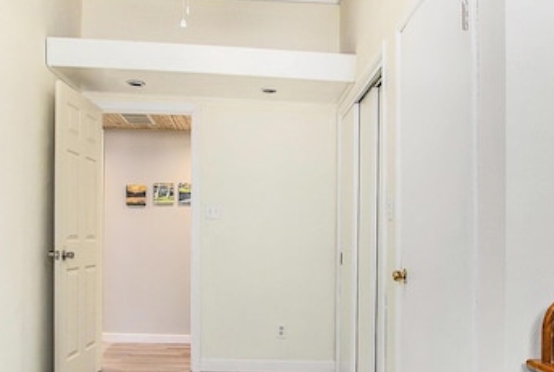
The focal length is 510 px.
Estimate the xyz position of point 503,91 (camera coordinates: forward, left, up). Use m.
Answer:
(1.34, -0.58, 0.24)

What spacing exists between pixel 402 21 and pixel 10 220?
2277 millimetres

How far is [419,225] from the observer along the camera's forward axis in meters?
2.01

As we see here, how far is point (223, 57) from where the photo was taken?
3.42m

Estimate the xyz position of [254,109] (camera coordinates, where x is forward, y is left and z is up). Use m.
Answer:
(4.05, 0.18, 0.58)

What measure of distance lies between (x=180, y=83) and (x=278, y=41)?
0.89 metres

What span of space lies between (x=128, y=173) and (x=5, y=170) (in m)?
2.53

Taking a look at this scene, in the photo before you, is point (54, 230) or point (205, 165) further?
point (205, 165)

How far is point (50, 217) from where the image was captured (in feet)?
10.9

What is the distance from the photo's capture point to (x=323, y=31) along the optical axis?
410 cm

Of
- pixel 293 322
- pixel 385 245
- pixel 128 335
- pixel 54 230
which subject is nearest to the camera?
pixel 385 245

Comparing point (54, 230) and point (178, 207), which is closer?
point (54, 230)

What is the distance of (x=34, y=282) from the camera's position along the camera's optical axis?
121 inches

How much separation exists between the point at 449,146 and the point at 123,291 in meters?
4.26

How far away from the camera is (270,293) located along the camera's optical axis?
3.93 meters

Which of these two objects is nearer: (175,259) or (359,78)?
(359,78)

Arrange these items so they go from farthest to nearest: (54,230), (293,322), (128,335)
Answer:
(128,335) → (293,322) → (54,230)

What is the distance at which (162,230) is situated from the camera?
17.3 feet

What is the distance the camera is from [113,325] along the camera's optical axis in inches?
203

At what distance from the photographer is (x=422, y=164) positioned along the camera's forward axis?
1.99m

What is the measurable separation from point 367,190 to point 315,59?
0.94 meters

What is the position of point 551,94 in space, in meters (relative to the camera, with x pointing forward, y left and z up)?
(1.33, -0.70, 0.23)

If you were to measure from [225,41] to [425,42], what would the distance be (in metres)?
2.31
